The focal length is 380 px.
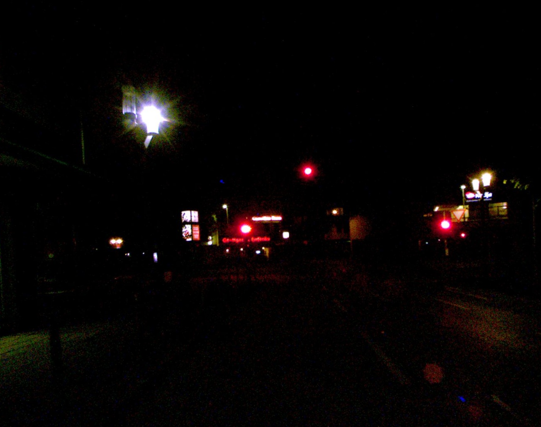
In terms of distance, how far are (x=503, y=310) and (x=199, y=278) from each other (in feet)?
72.4

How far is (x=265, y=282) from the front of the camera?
21.2m

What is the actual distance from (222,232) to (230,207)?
155 inches

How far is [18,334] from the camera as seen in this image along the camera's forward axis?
8.75m

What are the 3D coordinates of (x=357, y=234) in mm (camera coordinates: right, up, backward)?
(15477, -3627, -62060)

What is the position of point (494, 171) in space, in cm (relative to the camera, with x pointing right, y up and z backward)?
(2612, 478, -4137)

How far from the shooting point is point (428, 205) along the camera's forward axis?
1785 inches

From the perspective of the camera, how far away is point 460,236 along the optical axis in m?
42.2

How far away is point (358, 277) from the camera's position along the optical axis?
2355cm

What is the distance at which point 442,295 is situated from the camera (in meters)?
12.5

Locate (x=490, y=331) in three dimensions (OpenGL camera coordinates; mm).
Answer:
(4448, -2337, -6859)

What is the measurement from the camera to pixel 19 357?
662 cm

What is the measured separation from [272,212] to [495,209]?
30.5 m

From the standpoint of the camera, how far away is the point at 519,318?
7.82m

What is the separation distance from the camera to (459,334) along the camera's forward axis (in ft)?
22.0

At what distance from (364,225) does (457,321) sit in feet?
175
